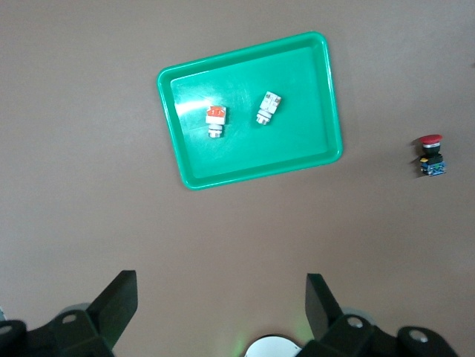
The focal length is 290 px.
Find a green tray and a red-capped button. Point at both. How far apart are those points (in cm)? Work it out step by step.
Green tray: pixel (289, 67), depth ≈ 57.0 cm
Red-capped button: pixel (429, 139), depth ≈ 56.9 cm
Offset across the image ≈ 31.3 cm
Depth offset = 57.0 − 56.9 = 0.1 cm
Distance = √(offset across the image² + depth offset²) = √(31.3² + 0.1²) = 31.3 cm
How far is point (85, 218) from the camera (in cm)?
66.6
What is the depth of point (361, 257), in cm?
65.5
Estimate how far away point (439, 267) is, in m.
0.652
